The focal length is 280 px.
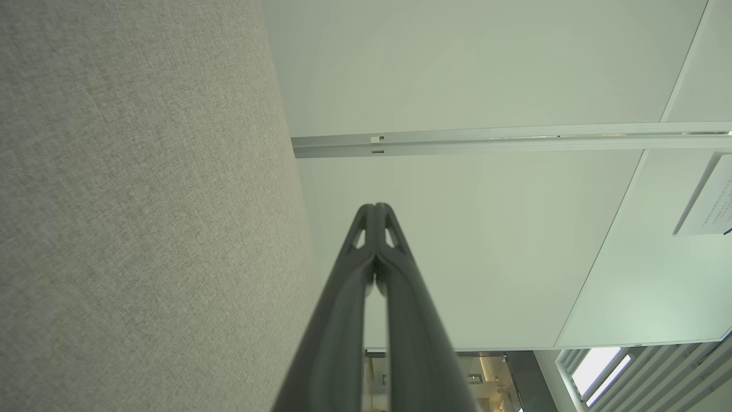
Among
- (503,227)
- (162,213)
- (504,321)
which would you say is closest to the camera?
(162,213)

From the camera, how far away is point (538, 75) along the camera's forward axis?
2.058 ft

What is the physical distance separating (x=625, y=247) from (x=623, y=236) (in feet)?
0.169

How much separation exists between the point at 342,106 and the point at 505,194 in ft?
1.692

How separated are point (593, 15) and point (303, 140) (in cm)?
71.3

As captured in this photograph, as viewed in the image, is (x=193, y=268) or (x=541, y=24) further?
(x=541, y=24)

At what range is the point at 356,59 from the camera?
64.9 centimetres

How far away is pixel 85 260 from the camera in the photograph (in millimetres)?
129

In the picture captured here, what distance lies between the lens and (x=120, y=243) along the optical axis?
14.7 cm

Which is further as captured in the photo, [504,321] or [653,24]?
[504,321]

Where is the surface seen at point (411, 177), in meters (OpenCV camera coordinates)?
(0.120, -0.048, 0.793)

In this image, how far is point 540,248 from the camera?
2.860ft

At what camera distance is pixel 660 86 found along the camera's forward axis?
0.610m

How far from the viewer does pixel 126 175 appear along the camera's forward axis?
15.2 cm

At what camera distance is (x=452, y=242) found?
0.893 meters

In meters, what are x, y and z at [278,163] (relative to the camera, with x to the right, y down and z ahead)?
(-0.120, -0.039, 0.365)

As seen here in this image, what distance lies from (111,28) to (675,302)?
61.94 inches

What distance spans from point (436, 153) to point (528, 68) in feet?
0.910

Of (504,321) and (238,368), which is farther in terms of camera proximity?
(504,321)

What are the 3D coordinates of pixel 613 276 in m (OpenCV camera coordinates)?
(0.819, 0.280, 0.908)

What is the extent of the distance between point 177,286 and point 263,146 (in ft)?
0.582

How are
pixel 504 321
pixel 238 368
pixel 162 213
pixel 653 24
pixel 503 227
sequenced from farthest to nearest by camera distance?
pixel 504 321
pixel 503 227
pixel 653 24
pixel 238 368
pixel 162 213

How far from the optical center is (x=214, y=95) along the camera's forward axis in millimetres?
230
